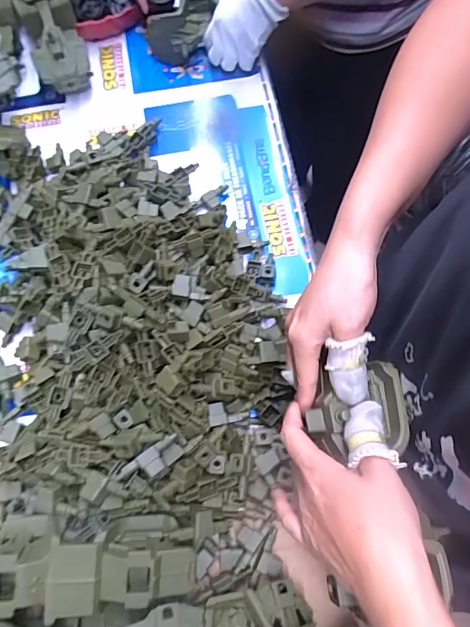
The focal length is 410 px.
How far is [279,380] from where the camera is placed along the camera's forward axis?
0.474m

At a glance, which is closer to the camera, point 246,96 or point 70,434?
point 70,434

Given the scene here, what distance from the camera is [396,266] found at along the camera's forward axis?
0.297m

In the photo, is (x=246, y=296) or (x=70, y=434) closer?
(x=70, y=434)

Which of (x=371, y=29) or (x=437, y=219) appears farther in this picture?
(x=371, y=29)

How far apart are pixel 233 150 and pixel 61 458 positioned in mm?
472

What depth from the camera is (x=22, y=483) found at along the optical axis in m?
0.445

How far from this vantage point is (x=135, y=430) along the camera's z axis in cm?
41.1

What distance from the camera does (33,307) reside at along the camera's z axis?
500 millimetres

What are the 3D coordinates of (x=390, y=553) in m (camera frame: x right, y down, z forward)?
(0.081, 0.125, 0.207)

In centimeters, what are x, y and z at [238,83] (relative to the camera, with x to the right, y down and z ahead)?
(0.5, -36.2, 66.4)

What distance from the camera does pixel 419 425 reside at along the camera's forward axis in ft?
0.892

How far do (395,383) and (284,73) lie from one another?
600 mm

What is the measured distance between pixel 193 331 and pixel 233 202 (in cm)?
23.0

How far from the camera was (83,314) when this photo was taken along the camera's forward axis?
44.4 centimetres

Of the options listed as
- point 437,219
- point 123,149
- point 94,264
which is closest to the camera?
point 437,219

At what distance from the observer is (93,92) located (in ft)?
2.187

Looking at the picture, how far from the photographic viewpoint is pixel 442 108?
0.283m

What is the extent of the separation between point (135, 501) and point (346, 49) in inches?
27.91

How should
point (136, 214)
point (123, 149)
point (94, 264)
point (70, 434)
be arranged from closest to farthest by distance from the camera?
point (70, 434) < point (94, 264) < point (136, 214) < point (123, 149)

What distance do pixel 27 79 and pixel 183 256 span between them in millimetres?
442

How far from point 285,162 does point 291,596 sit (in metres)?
0.543

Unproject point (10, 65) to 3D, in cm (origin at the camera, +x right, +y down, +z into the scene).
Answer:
(-31.0, -34.0, 58.3)
